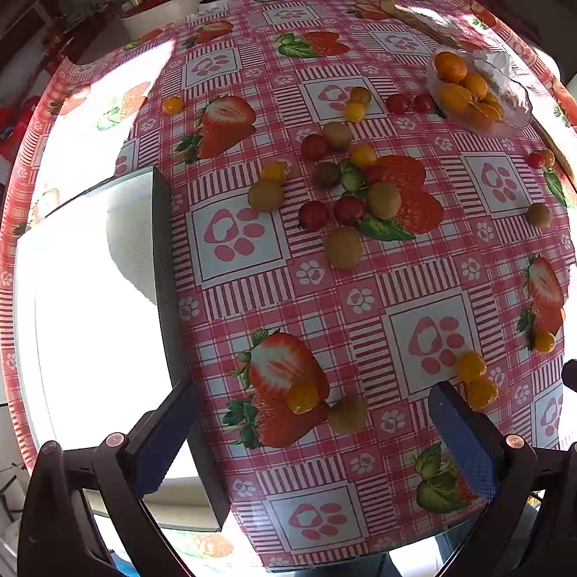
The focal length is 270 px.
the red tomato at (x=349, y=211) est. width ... 2 cm.
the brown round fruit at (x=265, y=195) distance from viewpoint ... 18 cm.
